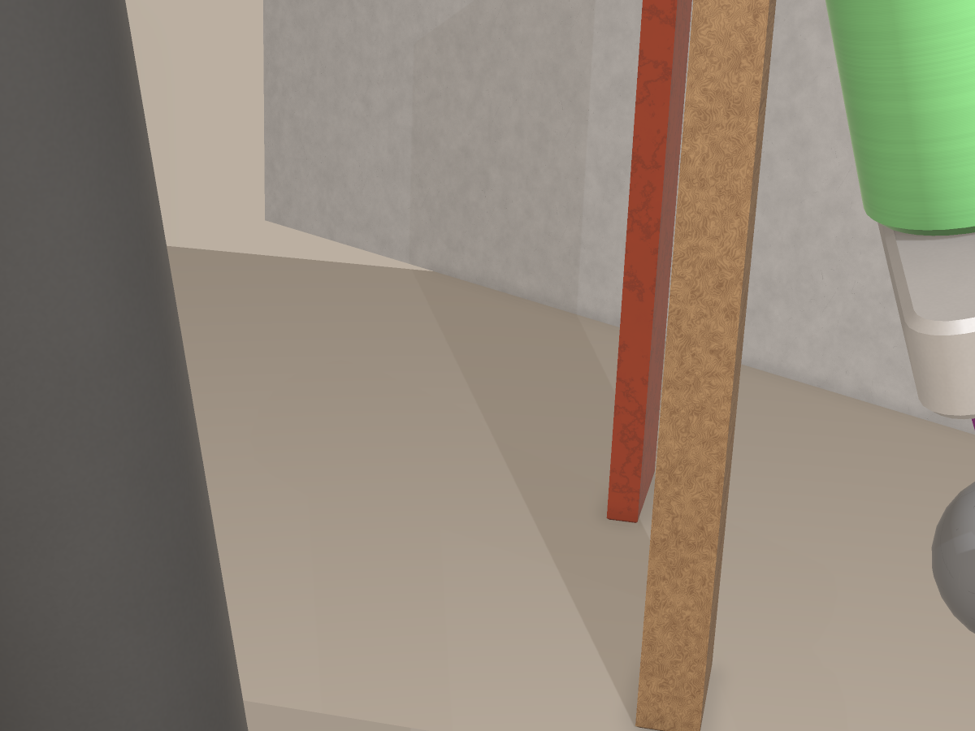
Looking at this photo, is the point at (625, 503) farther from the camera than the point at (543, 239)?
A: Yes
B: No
B

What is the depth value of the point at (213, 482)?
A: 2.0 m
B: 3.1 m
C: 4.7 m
B

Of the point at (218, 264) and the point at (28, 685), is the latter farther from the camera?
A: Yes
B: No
B

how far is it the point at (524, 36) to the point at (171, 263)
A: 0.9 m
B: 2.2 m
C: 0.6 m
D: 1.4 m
D

